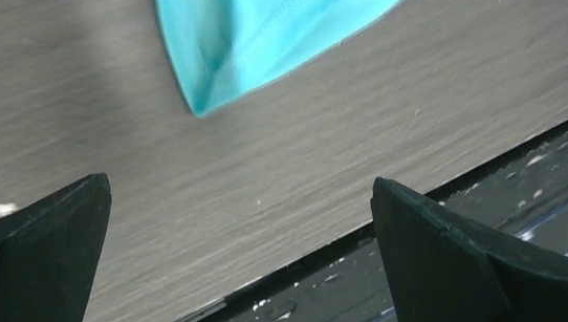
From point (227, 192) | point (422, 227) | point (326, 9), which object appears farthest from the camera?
point (227, 192)

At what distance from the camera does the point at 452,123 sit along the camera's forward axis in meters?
0.304

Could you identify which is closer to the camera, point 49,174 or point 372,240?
point 49,174

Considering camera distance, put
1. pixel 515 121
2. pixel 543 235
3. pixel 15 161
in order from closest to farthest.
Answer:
pixel 15 161, pixel 515 121, pixel 543 235

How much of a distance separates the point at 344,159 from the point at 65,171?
0.155m

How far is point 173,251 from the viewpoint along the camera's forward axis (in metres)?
0.244

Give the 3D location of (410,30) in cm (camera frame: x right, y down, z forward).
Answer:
(7.4, -7.7, 27.0)

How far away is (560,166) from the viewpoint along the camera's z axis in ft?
1.193

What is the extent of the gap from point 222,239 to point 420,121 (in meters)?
0.144

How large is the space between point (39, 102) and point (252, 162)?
0.363 feet

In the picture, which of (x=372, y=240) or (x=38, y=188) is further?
(x=372, y=240)

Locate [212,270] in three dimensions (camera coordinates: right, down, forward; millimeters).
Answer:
(-41, 61, 258)

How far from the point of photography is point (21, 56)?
18.5cm

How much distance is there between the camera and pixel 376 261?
1.012ft

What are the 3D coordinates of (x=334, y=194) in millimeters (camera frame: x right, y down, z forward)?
(30, 20, 280)

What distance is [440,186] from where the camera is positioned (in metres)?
0.318

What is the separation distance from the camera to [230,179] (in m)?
0.247

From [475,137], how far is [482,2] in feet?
0.291

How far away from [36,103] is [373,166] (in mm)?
193

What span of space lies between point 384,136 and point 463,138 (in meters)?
0.066

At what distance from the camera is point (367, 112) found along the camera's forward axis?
273 mm

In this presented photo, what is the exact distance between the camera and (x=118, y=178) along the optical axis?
0.714 feet

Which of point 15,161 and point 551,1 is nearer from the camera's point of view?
point 15,161
